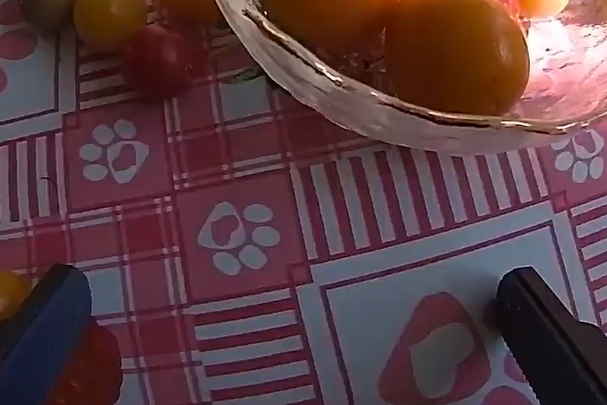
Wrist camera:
estimated width of the red tomato at x=156, y=56: 0.020 meters
the red tomato at x=156, y=56 observed depth: 0.131 meters
